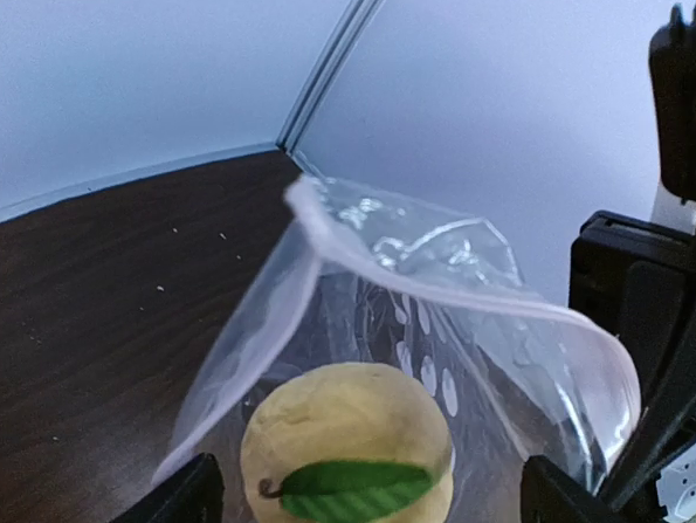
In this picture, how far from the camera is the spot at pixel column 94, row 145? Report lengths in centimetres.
Maybe 38.6 centimetres.
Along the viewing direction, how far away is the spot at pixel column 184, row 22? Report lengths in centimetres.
36.2 centimetres from the camera.
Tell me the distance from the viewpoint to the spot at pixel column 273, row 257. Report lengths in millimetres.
Maybe 466 millimetres.
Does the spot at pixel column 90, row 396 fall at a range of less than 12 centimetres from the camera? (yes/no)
No.
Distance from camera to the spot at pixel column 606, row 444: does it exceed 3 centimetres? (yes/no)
Yes.
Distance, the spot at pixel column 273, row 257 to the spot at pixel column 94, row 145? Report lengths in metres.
Straight line: 0.261 metres.
